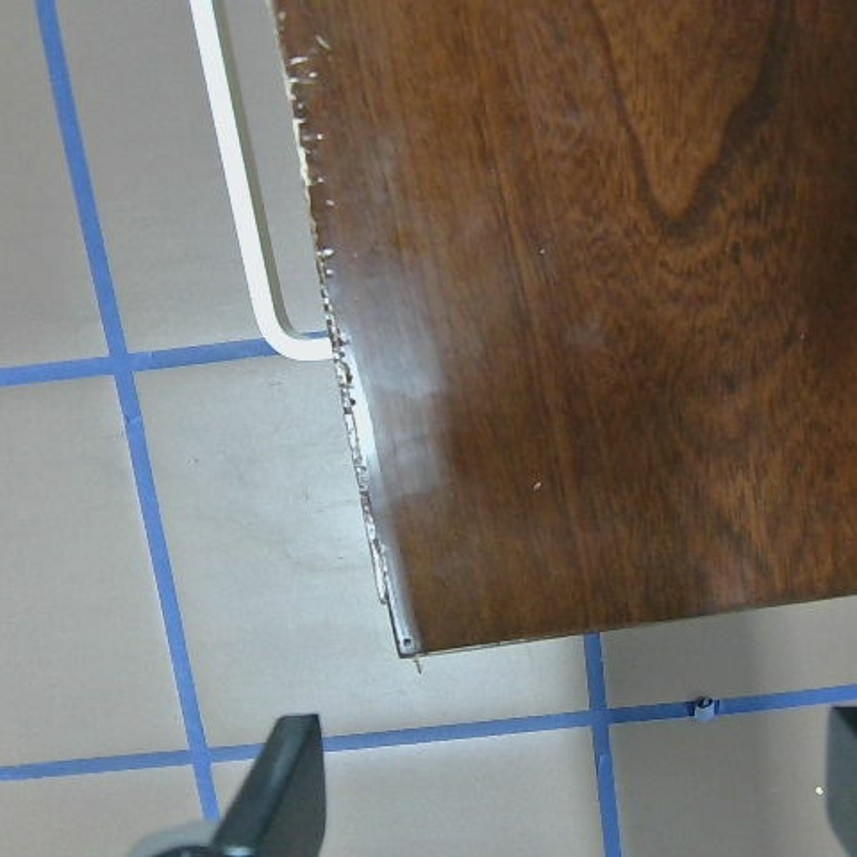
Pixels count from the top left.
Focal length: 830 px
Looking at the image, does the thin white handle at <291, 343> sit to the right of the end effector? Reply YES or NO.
NO

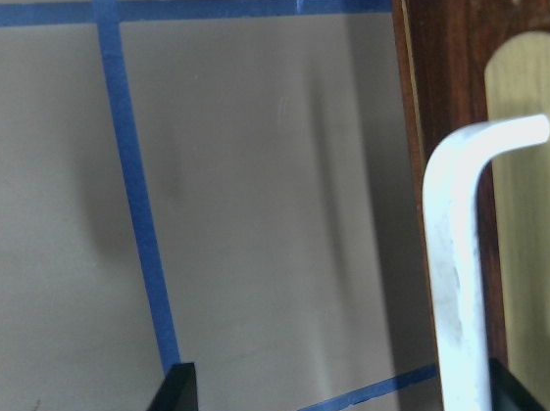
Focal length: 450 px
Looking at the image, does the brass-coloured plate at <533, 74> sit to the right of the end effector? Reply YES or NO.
YES

